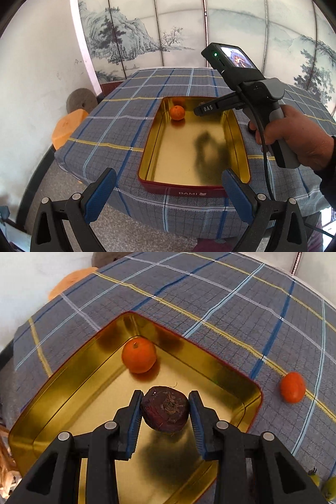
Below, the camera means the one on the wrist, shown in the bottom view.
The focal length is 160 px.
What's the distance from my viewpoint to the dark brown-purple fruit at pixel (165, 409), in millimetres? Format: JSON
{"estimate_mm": 100}
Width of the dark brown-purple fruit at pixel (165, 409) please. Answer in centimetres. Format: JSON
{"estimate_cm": 3.4}
